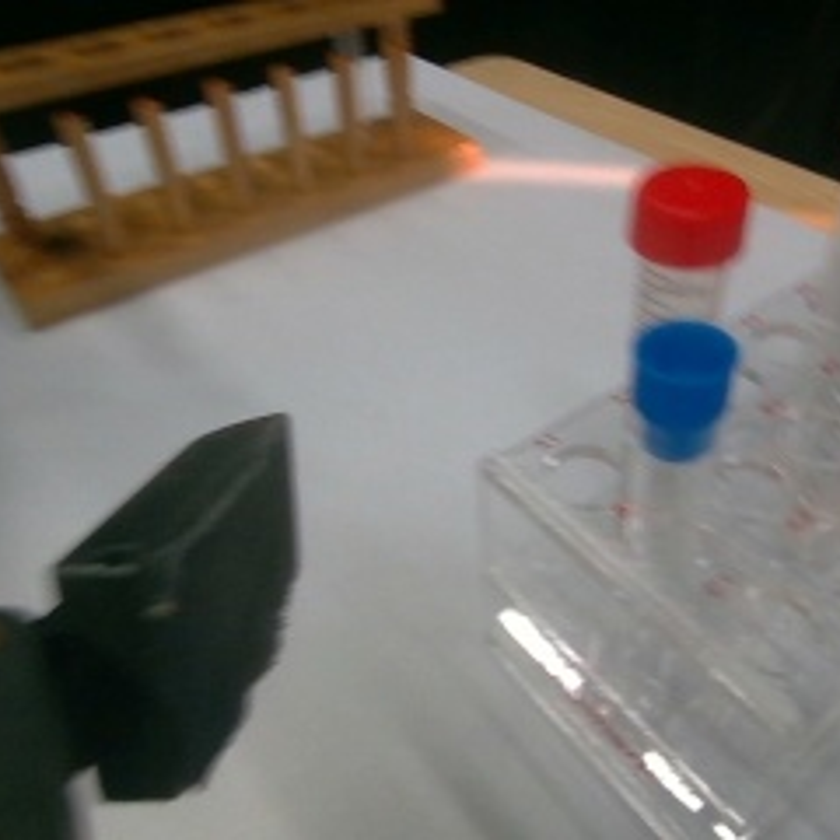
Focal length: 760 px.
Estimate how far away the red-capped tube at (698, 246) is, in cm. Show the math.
Physical span ≈ 1.9 cm
Edges: (635, 246), (743, 246)
Span in pixels = 743 − 635 = 108 px
Depth = focal length × physical span ÷ span in pixels = 760 × 1.9 ÷ 108 = 13.4 cm
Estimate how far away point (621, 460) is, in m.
0.17
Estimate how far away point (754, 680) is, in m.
0.12
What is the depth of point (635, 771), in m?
0.17
